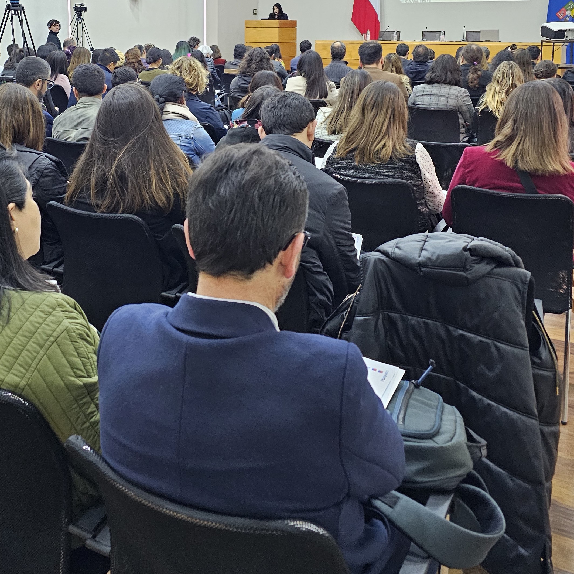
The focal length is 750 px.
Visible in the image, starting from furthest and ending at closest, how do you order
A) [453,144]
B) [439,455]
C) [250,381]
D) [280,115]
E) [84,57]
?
1. [84,57]
2. [453,144]
3. [280,115]
4. [439,455]
5. [250,381]

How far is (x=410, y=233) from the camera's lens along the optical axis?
3069 mm

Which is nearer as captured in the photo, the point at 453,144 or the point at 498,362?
the point at 498,362

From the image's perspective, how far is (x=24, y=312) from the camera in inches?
54.5

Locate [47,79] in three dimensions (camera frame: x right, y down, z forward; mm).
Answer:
(-1379, -1198, 4232)

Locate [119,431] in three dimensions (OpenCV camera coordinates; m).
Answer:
(-0.25, 0.21, 1.12)

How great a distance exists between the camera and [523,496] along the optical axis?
5.97 ft

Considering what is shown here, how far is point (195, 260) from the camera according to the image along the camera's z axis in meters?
1.18

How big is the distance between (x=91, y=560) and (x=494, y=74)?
492 centimetres

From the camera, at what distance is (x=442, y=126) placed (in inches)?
215

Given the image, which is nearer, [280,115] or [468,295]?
[468,295]

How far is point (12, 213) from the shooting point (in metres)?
1.57

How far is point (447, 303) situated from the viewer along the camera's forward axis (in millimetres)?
1747

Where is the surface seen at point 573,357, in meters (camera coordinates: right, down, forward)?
(1.28, 0.31, 3.46)

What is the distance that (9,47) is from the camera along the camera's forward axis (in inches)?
301

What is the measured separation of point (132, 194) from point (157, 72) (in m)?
3.96

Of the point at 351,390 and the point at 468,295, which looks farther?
the point at 468,295

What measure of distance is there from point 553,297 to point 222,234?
2033 mm

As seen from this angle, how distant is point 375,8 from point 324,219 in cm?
1255

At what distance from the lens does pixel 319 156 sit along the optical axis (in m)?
4.76

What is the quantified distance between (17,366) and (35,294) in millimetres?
142

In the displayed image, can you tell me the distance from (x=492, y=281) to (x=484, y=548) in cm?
65

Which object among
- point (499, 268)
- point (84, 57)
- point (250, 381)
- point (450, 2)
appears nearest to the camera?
point (250, 381)
